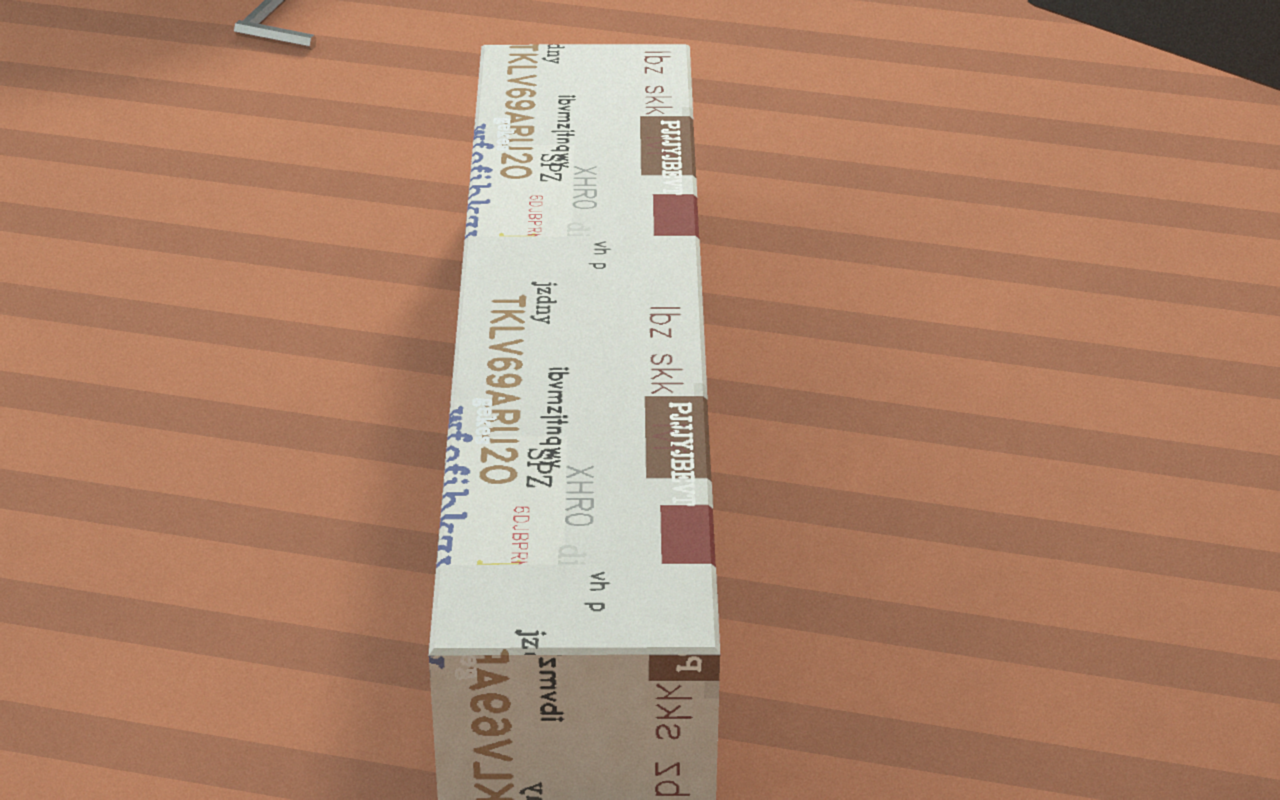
the box seen at [578, 443] to pixel [584, 543] straight line: 2.7 centimetres
farther from lens, the box seen at [578, 443] or pixel [532, 170]: Pixel [532, 170]
pixel [579, 683] depth value: 39.0 centimetres
nearer the camera, pixel [688, 503] or pixel [1205, 425]: Pixel [688, 503]
pixel [534, 133] camera depth: 51.1 centimetres
distance pixel [688, 503] to pixel [534, 133]: 12.3 centimetres
pixel [584, 543] depth: 40.7 centimetres
